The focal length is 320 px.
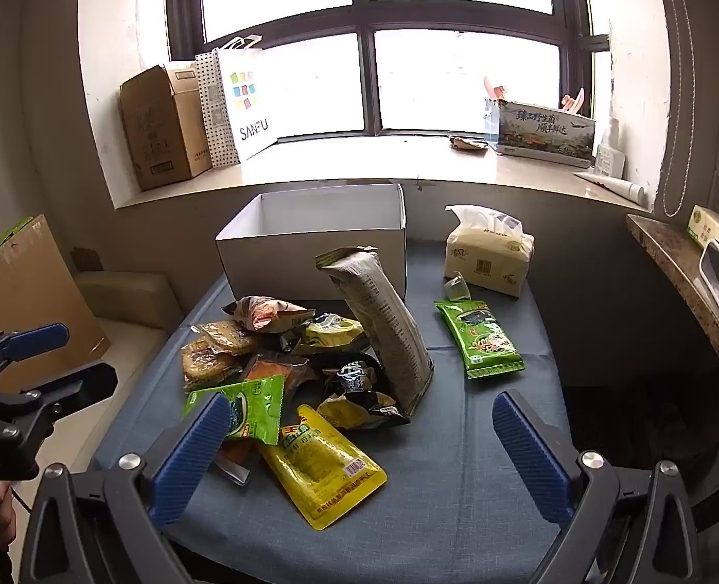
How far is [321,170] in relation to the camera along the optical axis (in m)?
0.68

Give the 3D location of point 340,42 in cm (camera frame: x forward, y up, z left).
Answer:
(87.0, 89.3, 6.4)

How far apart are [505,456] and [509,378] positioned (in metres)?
0.11

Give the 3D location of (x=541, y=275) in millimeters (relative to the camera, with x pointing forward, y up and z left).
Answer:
(621, 39, -403)

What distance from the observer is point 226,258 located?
0.47 m

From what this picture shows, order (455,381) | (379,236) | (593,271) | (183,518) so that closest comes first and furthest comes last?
(183,518) → (455,381) → (379,236) → (593,271)

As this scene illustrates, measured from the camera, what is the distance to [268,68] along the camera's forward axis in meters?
0.96

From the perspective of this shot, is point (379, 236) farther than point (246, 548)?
Yes

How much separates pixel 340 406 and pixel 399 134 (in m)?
1.00

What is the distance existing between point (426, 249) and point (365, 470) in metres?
0.44

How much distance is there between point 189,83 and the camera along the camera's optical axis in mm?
711

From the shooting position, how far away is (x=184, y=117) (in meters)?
0.73

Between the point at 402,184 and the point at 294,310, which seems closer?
the point at 294,310

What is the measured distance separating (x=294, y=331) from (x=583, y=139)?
913 mm

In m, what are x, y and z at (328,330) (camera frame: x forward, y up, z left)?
(0.363, -0.044, 0.036)

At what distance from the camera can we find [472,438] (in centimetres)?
29.3

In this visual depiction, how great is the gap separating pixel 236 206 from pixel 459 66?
0.88m

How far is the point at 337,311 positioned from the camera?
482 mm

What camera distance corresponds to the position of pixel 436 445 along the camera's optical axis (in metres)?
0.29

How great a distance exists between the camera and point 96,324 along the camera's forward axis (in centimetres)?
74.1

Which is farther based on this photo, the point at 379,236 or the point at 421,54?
the point at 421,54

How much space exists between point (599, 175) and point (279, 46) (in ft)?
3.74

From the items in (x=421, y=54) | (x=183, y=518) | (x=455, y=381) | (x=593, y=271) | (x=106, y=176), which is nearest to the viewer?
(x=183, y=518)
